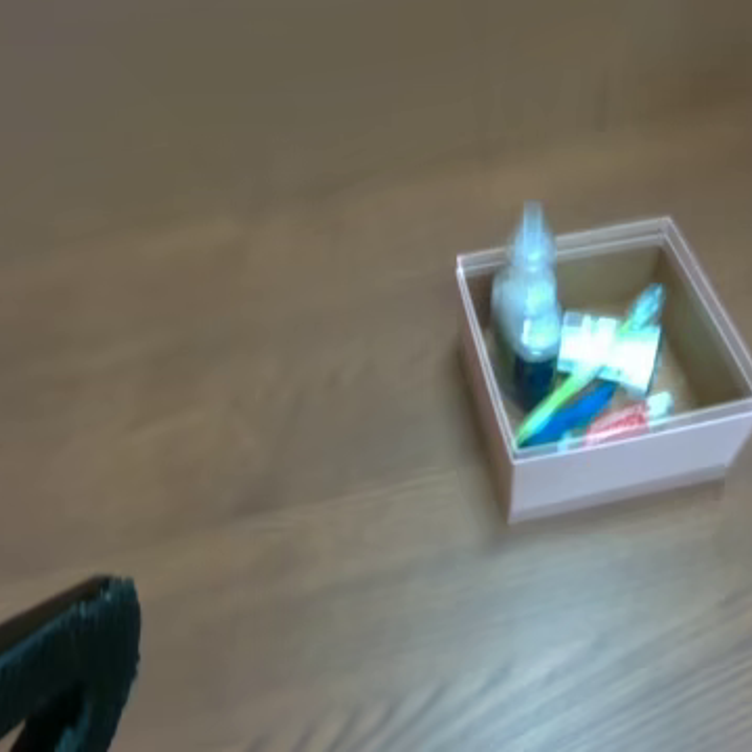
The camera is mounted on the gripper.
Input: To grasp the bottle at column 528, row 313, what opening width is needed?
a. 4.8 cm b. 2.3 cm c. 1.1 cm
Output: a
